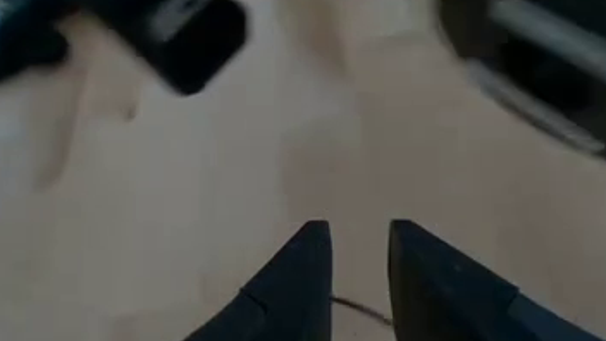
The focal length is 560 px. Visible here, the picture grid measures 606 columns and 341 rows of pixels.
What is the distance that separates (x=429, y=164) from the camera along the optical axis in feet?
0.859

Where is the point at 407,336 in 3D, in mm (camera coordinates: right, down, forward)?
(17, 26, 90)

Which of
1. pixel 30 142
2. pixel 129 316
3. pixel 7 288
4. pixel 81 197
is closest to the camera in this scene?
pixel 129 316

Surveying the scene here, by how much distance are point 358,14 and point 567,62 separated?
229mm

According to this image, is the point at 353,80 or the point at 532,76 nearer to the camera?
the point at 532,76

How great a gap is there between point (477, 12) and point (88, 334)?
0.692ft

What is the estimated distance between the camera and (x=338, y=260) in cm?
24.3

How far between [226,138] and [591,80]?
0.211 m

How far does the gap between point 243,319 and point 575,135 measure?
0.377ft

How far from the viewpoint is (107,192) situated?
304 millimetres

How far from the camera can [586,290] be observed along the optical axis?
0.684 ft

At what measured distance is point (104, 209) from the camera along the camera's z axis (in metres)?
0.297

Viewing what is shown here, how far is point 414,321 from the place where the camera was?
0.085 m

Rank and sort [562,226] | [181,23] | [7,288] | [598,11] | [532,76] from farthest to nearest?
[7,288]
[562,226]
[181,23]
[532,76]
[598,11]

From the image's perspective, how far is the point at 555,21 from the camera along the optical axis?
0.401 feet

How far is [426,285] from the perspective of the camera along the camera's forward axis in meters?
0.079

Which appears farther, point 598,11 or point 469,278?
point 598,11

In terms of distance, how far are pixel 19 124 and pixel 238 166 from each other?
16.9 cm

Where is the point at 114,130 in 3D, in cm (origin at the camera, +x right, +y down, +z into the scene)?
(-11.3, -2.5, 33.4)

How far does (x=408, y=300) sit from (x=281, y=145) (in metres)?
0.210

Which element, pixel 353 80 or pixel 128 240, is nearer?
pixel 128 240

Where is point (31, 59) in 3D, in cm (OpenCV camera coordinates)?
(-19.6, -8.0, 40.0)

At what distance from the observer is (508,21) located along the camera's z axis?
13.3cm
